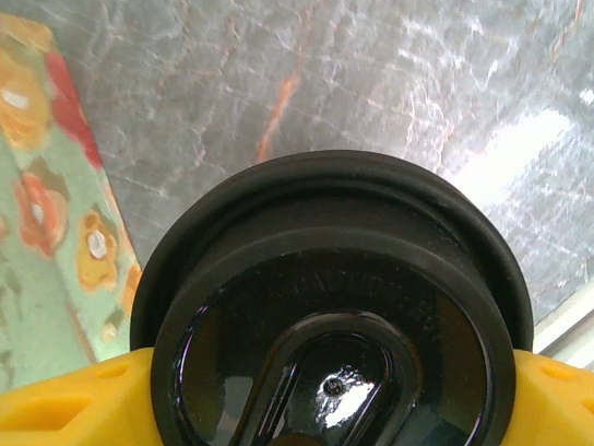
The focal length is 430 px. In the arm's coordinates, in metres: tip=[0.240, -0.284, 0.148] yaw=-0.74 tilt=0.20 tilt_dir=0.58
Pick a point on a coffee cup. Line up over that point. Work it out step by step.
Coffee cup: pixel (332, 309)
Going straight down, the gripper lands at: (332, 371)
Offset right in the picture ≈ 0.000 m
Offset up in the picture ≈ 0.018 m
Picture right, in the arm's axes = (cos(yaw), sin(yaw)) = (cos(-0.74), sin(-0.74)) = (0.738, -0.674)
Picture up, in the arm's axes = (-sin(yaw), cos(yaw)) = (0.674, 0.738)
Move = offset right × picture right + offset up × picture up = 0.000 × (0.738, -0.674) + 0.018 × (0.674, 0.738) = (0.012, 0.013) m
New position = tip + move = (0.240, -0.284) + (0.012, 0.013) = (0.252, -0.271) m
Distance to move = √(0.012² + 0.013²) = 0.018 m
Already lined up (within 0.02 m)? 0.018 < 0.02, so yes
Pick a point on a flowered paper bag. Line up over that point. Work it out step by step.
Flowered paper bag: pixel (26, 167)
Going straight down, the gripper lands at: (332, 371)
Offset right in the picture ≈ -0.112 m
Offset up in the picture ≈ 0.035 m
Picture right, in the arm's axes = (cos(yaw), sin(yaw)) = (cos(-0.74), sin(-0.74)) = (0.738, -0.674)
Picture up, in the arm's axes = (-sin(yaw), cos(yaw)) = (0.674, 0.738)
Move = offset right × picture right + offset up × picture up = -0.112 × (0.738, -0.674) + 0.035 × (0.674, 0.738) = (-0.059, 0.101) m
New position = tip + move = (0.240, -0.284) + (-0.059, 0.101) = (0.181, -0.183) m
Distance to move = √((-0.059)² + 0.101²) = 0.117 m
Already lined up (within 0.02 m)? 0.117 ≥ 0.02, so no
